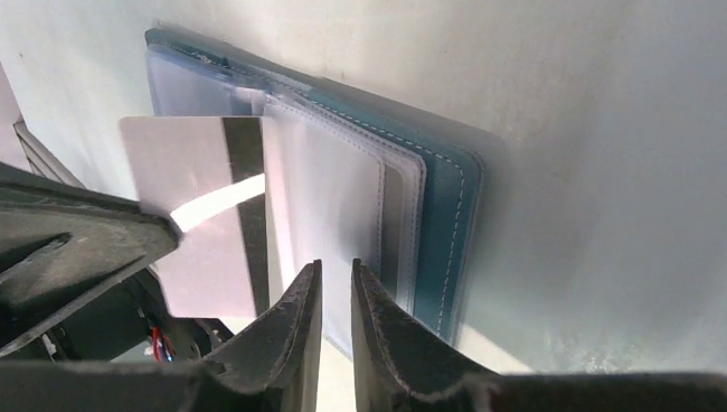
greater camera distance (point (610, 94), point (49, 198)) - point (49, 198)
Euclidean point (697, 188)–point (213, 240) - 0.148 m
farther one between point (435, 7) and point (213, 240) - point (213, 240)
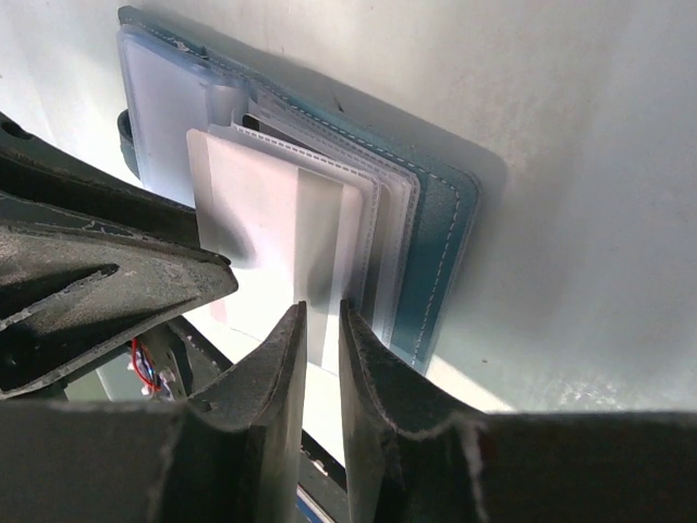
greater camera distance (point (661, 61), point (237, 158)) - point (237, 158)
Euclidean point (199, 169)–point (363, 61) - 0.060 m
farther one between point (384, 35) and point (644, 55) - point (384, 35)
